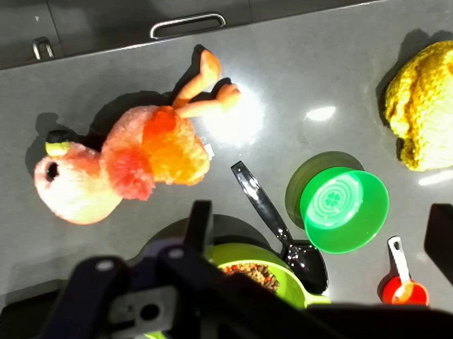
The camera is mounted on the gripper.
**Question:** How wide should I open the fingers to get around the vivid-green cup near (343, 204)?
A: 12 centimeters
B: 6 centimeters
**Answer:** A

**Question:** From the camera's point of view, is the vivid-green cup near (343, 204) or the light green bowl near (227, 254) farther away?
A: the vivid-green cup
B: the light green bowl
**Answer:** A

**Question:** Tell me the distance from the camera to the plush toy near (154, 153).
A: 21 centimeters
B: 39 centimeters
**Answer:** B

